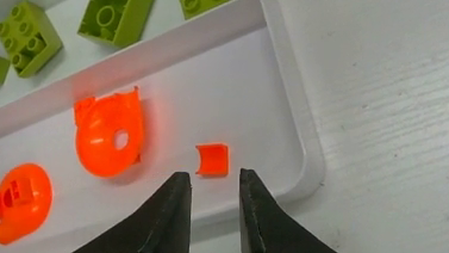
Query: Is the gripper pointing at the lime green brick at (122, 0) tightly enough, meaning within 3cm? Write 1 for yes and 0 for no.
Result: 0
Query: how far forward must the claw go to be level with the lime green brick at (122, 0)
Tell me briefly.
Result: 15.9cm or so.
